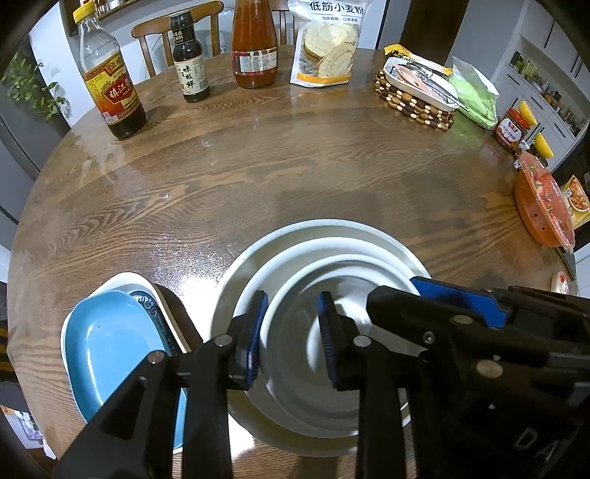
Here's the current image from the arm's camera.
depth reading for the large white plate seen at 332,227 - 5.1 inches
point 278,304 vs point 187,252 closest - Point 278,304
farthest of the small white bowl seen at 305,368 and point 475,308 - The small white bowl seen at 305,368
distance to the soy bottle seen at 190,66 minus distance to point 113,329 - 3.3 inches
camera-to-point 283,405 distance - 3.4 inches
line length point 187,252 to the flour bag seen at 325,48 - 12.5 inches
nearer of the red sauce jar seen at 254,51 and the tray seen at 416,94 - The red sauce jar
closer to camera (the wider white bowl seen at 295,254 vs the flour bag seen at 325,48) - The wider white bowl
